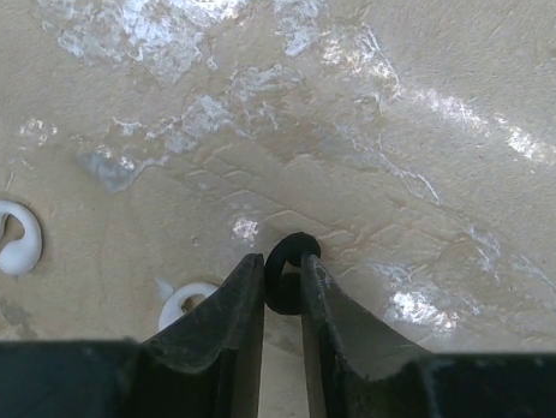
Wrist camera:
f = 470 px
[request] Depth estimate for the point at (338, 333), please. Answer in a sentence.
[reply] The point at (338, 333) is at a depth of 83 mm.
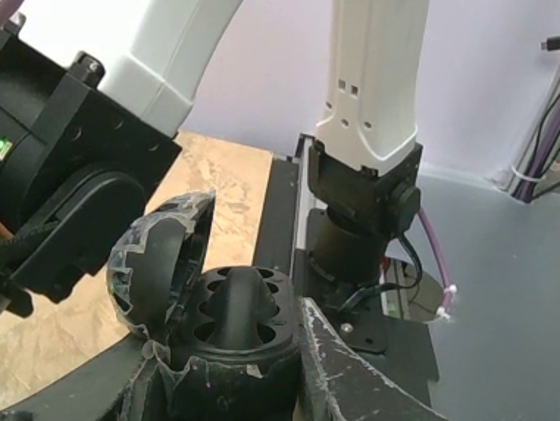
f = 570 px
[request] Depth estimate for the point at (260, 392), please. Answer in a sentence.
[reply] The point at (260, 392) is at a depth of 95 mm.
